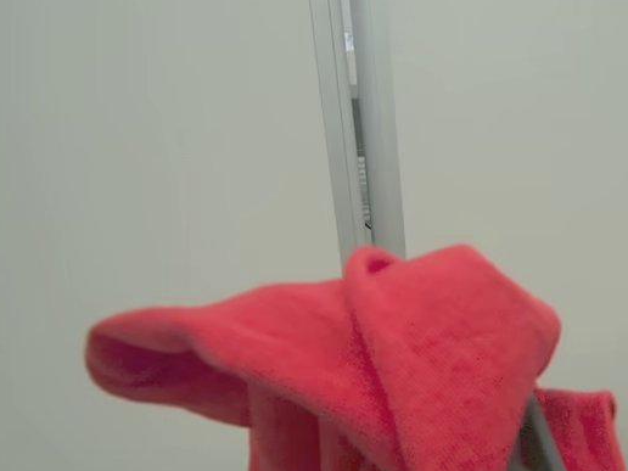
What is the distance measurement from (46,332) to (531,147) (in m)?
0.535

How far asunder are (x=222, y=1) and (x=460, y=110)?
0.251m

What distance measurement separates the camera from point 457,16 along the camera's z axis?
657 mm

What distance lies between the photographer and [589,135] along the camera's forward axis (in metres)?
0.689

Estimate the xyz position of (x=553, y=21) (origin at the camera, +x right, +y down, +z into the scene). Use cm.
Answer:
(26.4, -24.2, 66.9)

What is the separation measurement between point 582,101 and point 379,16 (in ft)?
0.824

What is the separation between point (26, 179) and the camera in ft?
2.007

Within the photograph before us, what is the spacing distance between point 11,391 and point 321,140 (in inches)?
14.91

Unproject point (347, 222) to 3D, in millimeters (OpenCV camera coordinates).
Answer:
(37, -14, 664)

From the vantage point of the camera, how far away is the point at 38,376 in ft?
2.046

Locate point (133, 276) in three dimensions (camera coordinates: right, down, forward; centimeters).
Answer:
(-16.8, 4.3, 63.3)

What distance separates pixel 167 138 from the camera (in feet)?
2.063

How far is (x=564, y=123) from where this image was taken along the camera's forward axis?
68.4cm

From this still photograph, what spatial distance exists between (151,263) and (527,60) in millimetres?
452

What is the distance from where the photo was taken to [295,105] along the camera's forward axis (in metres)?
0.645

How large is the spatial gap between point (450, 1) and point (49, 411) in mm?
573

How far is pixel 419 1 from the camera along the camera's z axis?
650 millimetres

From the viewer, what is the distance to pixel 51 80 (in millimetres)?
609
